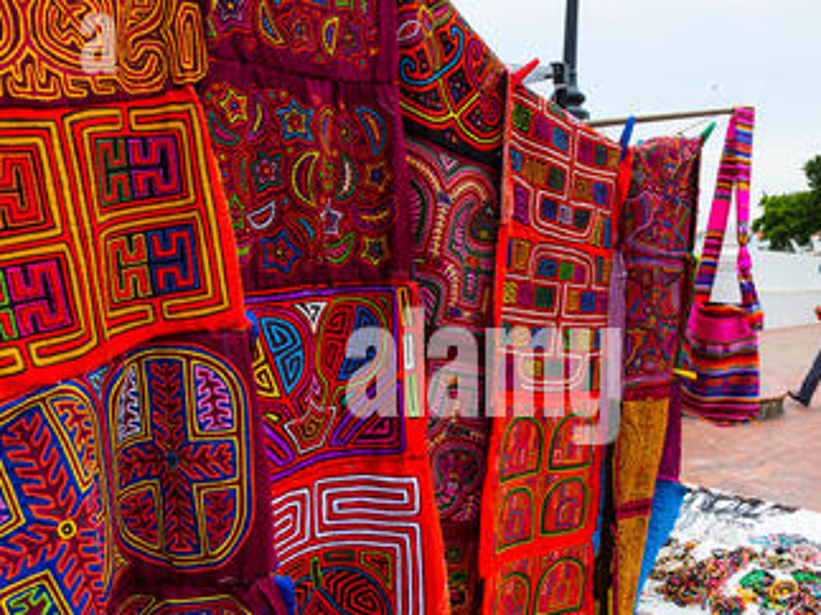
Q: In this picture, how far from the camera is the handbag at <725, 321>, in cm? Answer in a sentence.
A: The scene depth at the handbag at <725, 321> is 218 cm.
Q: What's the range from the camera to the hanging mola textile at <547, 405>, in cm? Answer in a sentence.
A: The distance between the lens and the hanging mola textile at <547, 405> is 184 cm.
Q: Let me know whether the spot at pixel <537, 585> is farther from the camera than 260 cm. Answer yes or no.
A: no
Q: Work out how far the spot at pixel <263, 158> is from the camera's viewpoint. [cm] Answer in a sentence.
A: From where the picture was taken, the spot at pixel <263, 158> is about 134 cm away.
